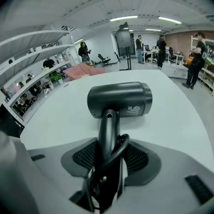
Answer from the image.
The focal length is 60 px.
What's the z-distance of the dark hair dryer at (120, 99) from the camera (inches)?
4.3 in
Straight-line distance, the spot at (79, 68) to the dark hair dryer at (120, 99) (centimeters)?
170.0 cm
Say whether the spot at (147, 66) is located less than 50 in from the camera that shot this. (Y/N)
N
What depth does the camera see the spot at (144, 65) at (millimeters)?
2734 mm
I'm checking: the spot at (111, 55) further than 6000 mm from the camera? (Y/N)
N
